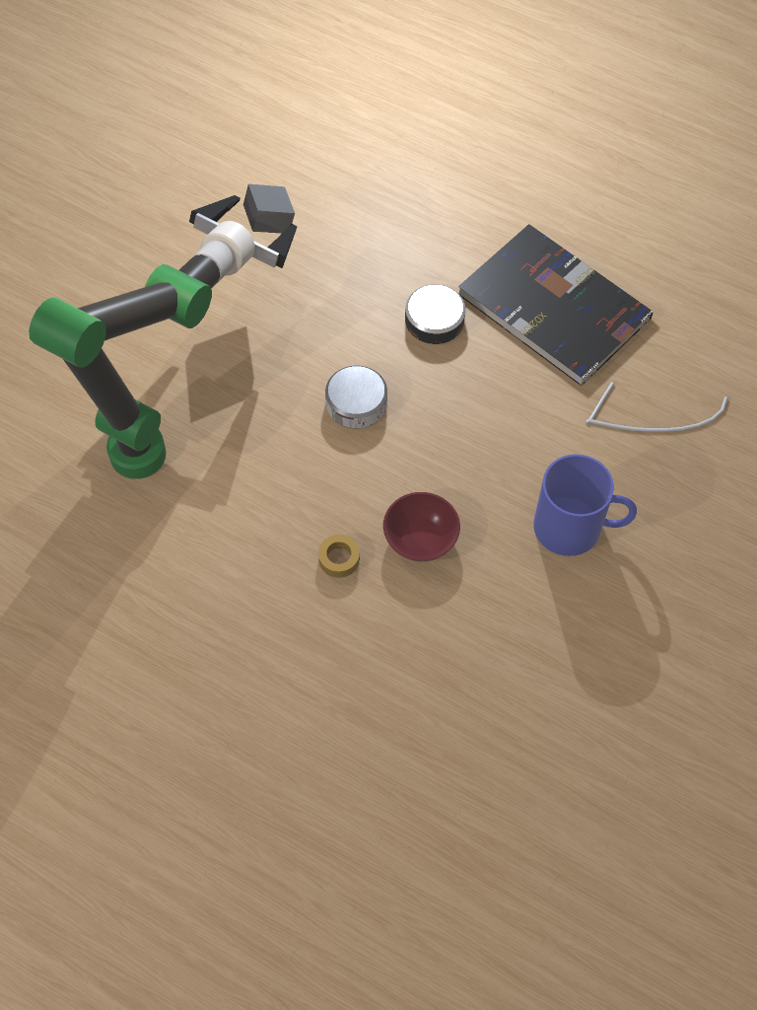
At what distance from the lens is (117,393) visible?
5.481 feet

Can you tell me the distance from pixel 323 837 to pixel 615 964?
361 millimetres

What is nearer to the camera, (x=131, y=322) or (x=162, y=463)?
(x=131, y=322)

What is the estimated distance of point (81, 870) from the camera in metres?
1.600

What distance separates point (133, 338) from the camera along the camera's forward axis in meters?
1.955

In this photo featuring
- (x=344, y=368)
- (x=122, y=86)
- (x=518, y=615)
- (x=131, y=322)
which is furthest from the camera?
(x=122, y=86)

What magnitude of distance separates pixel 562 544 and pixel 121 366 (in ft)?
2.180

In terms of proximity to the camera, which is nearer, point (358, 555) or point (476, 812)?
point (476, 812)

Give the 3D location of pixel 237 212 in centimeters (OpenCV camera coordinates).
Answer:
(-21.2, -43.8, 206.4)

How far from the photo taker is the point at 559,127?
2148 millimetres

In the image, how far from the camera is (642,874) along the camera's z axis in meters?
1.601

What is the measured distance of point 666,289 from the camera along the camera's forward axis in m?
2.001

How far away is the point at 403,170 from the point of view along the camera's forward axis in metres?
2.106

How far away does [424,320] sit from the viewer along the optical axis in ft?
6.332

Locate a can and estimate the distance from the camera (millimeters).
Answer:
(356, 396), 1869 millimeters

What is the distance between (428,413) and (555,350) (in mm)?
202

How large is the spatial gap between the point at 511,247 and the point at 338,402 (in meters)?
0.374

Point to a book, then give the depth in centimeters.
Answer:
[555, 304], 196.4 centimeters

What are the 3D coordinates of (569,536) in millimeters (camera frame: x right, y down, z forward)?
(242, 39, 1747)
